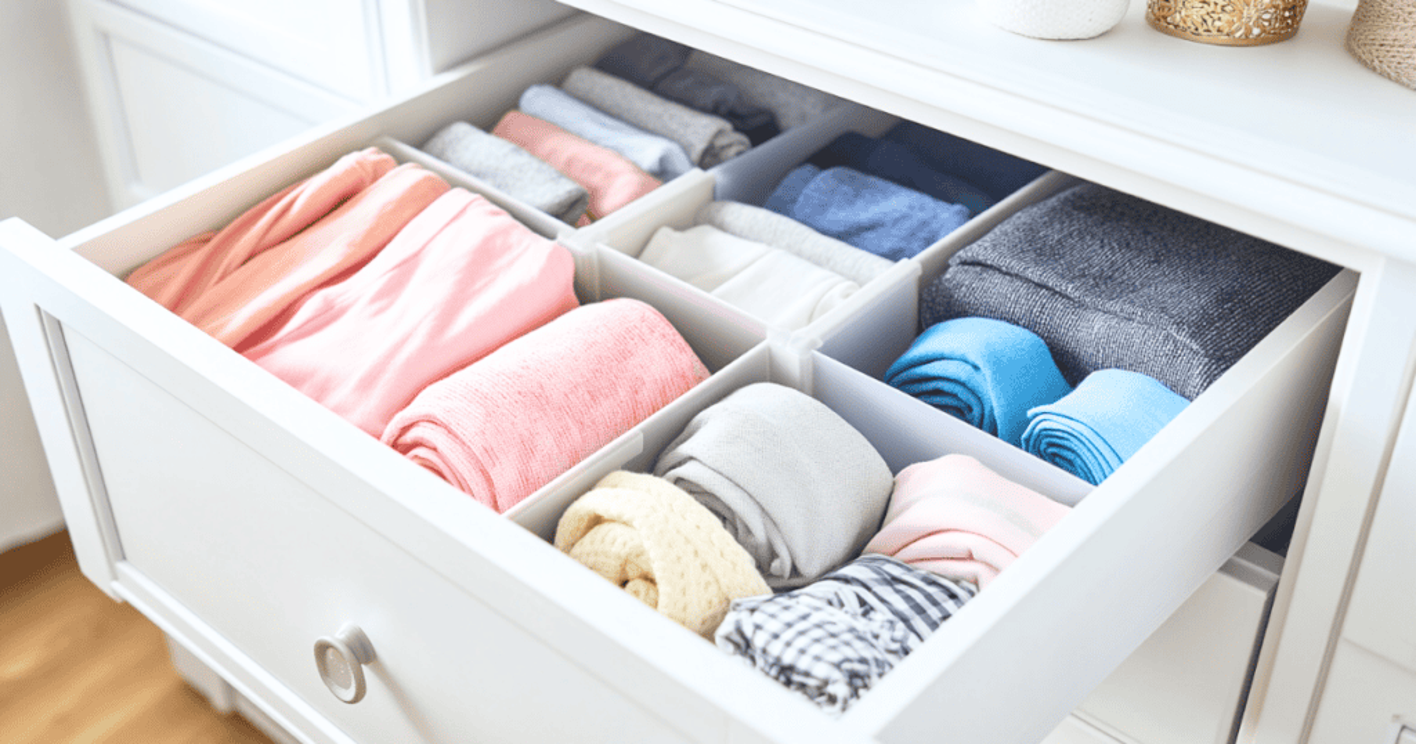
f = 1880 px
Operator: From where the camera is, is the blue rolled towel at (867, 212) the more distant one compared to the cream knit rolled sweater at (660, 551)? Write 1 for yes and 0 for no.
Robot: 1
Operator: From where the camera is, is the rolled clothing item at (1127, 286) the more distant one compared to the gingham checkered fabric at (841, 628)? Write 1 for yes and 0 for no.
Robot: 1
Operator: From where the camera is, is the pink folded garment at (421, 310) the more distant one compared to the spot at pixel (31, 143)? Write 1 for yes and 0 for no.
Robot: 0
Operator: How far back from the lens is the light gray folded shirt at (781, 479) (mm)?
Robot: ~990 millimetres.
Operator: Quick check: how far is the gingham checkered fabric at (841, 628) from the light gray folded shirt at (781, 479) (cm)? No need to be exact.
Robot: ~12 centimetres.
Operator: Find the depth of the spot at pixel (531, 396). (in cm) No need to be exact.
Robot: ~104 centimetres.
